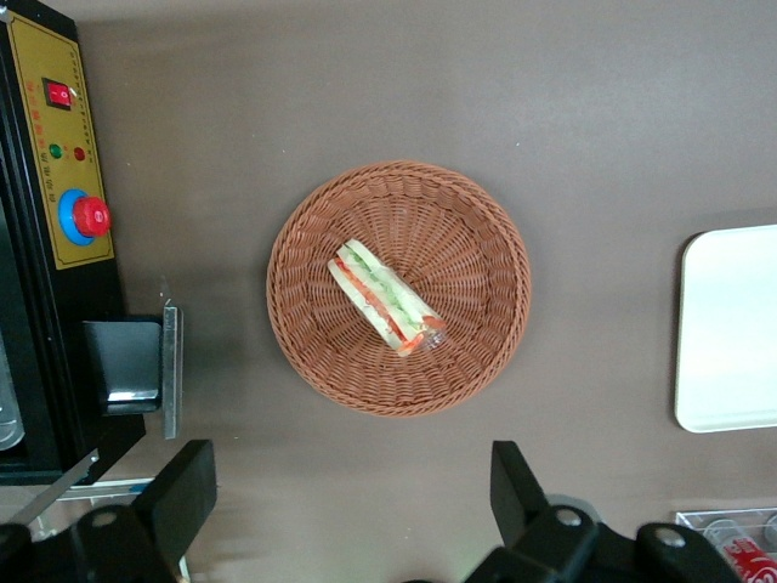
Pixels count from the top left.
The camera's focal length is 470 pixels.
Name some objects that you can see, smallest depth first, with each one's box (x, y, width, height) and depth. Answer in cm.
- wrapped sandwich: [328, 239, 118, 118]; 46.8 cm
- black machine: [0, 0, 181, 485]; 48.4 cm
- brown wicker basket: [267, 162, 264, 255]; 54.2 cm
- white plastic tray: [675, 225, 102, 207]; 59.8 cm
- red soda can: [704, 519, 73, 64]; 62.1 cm

